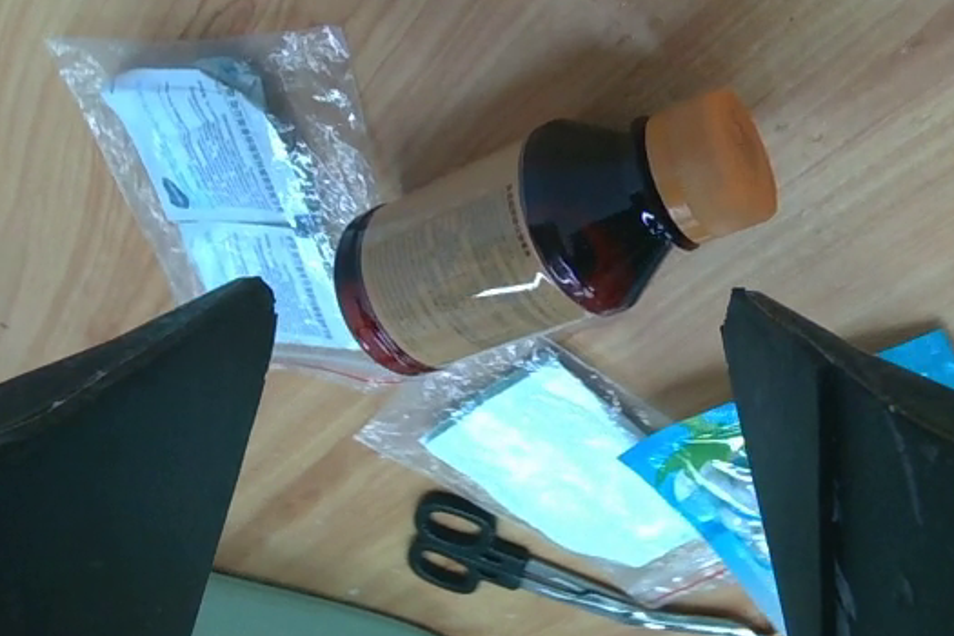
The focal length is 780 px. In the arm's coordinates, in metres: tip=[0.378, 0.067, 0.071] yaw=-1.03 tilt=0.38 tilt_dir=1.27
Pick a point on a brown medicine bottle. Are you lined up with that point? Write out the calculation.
Brown medicine bottle: pixel (526, 246)
Where the gripper would land: (514, 257)
Gap right in the picture ≈ 0.002 m
Gap up in the picture ≈ 0.003 m
Picture right, in the arm's axes = (cos(yaw), sin(yaw)) = (cos(-1.03), sin(-1.03)) = (0.515, -0.857)
Picture up, in the arm's axes = (-sin(yaw), cos(yaw)) = (0.857, 0.515)
Move = gap right × picture right + gap up × picture up = 0.002 × (0.515, -0.857) + 0.003 × (0.857, 0.515) = (0.004, 0.000) m
Goal = tip + move = (0.378, 0.067) + (0.004, 0.000) = (0.382, 0.067) m
Length of the move = √(0.004² + 0.000²) = 0.004 m
Lined up (within 0.02 m)? 0.004 < 0.02, so yes
